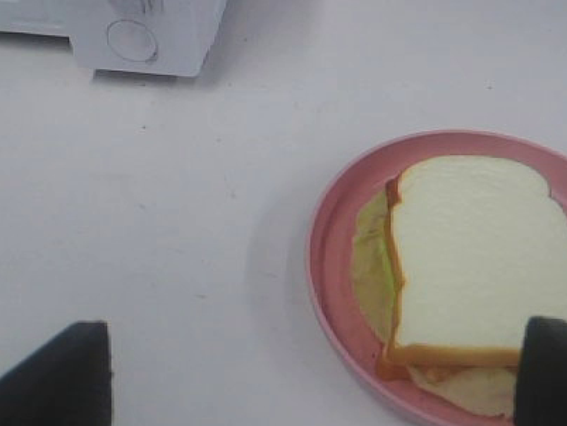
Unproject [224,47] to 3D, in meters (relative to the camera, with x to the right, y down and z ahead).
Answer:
(-0.048, -0.137, 0.579)

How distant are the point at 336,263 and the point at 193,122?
0.17 meters

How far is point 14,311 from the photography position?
1.374ft

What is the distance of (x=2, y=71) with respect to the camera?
0.56 meters

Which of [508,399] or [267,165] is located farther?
[267,165]

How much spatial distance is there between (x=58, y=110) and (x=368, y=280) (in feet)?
0.90

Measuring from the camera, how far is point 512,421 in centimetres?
36.3

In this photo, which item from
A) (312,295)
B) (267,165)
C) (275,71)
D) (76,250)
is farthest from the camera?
(275,71)

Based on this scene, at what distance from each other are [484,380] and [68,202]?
0.929ft

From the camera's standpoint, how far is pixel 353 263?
0.41 m

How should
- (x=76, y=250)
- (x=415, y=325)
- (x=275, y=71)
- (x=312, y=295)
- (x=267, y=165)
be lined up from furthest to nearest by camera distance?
1. (x=275, y=71)
2. (x=267, y=165)
3. (x=76, y=250)
4. (x=312, y=295)
5. (x=415, y=325)

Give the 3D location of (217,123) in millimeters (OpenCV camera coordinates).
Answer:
(-48, -66, 520)

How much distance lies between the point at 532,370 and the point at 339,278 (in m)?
0.30

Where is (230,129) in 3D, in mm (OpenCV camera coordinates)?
(-39, -62, 515)

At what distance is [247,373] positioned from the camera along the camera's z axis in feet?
1.28

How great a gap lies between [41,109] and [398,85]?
271 millimetres

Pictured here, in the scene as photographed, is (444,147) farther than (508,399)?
Yes

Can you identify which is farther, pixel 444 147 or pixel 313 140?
pixel 313 140

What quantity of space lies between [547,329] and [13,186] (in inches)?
17.08

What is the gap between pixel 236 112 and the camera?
0.53 meters

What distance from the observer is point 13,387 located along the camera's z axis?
94mm

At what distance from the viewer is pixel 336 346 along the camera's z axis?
0.38 metres

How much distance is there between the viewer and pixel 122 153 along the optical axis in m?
0.50
